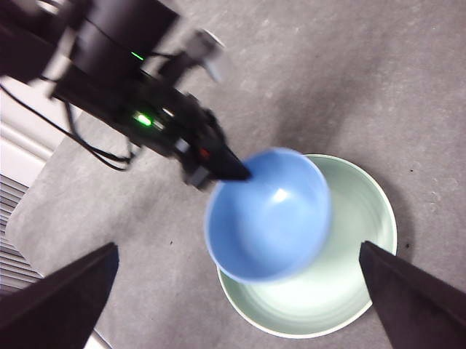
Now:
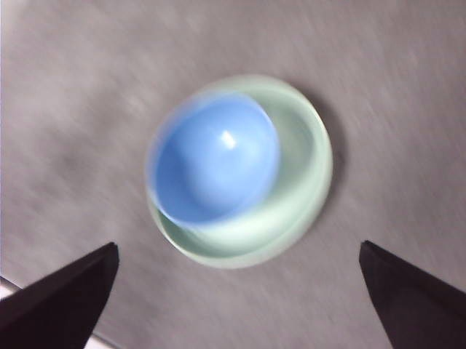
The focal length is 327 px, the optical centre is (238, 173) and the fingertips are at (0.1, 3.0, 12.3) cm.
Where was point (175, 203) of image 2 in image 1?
[224, 249]
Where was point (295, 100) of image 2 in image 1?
[361, 173]
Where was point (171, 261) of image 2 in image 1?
[226, 319]
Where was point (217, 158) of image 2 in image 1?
[269, 211]
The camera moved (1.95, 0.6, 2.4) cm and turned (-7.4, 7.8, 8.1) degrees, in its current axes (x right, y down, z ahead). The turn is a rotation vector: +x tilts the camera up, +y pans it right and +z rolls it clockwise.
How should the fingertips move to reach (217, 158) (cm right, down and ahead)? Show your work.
Same point in image 1: (269, 211)
Lens distortion: small
With the camera's turn undone = (269, 211) rotated by (7.4, -7.8, -8.1) degrees = (226, 167)
Shift in x = 226 - 217 = 9 px, too small to triangulate
Depth ~ 36.9 cm
Right of the camera = (x - centre x) * depth / focal length = (217 - 238) * 36.9 / 327 = -2.4 cm
Down from the camera = (y - centre y) * depth / focal length = (158 - 173) * 36.9 / 327 = -1.7 cm
From the fingertips = (right, down, depth) - fingertips = (-2.4, -1.7, 36.9) - (0.1, 3.0, 12.3) = (-2.5, -4.7, 24.6) cm
Between the fingers? no
